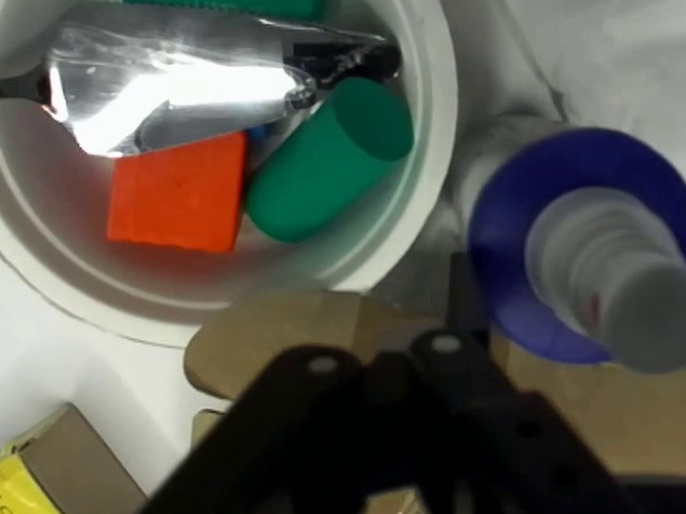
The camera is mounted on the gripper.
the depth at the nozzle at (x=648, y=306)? about 0.112 m
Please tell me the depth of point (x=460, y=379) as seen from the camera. about 0.114 m
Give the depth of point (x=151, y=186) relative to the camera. about 0.268 m
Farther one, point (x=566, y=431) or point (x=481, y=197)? point (x=481, y=197)
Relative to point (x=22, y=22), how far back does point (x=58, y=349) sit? about 0.069 m
